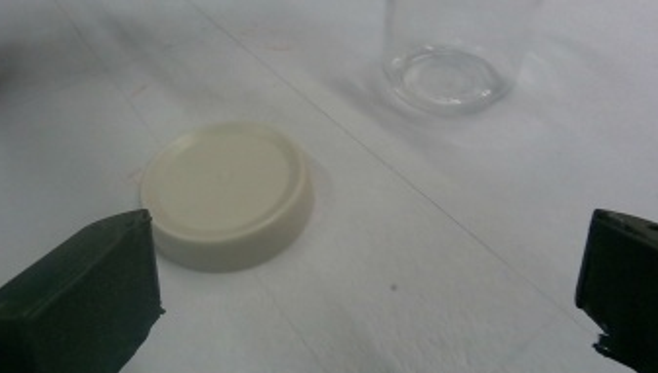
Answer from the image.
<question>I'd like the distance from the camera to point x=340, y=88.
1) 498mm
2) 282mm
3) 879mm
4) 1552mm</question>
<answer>2</answer>
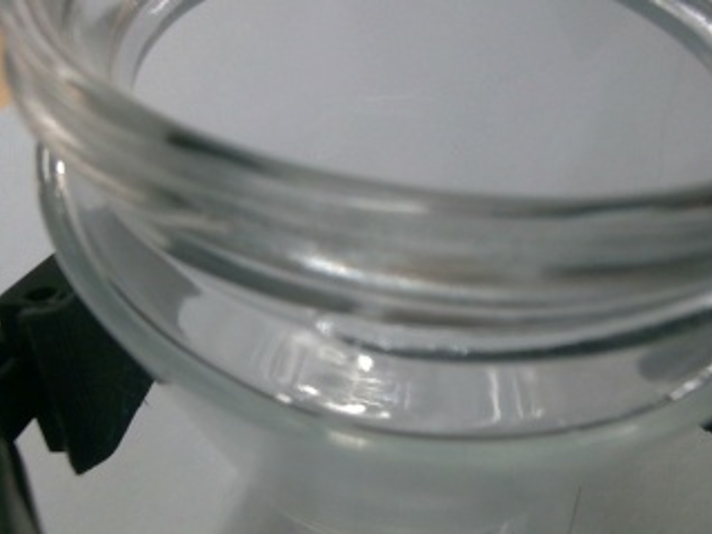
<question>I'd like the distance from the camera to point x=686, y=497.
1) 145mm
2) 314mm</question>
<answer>1</answer>
